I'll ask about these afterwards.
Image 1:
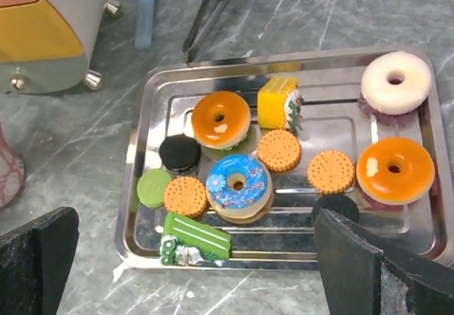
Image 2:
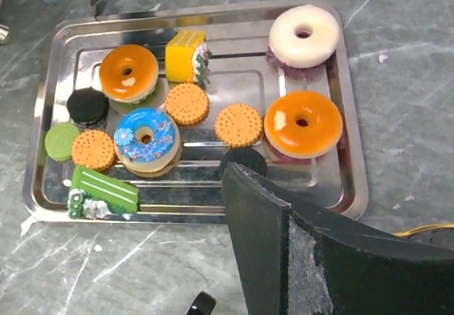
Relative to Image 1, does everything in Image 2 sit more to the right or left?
Left
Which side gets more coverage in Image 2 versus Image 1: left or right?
Right
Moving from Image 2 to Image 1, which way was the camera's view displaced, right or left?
Left
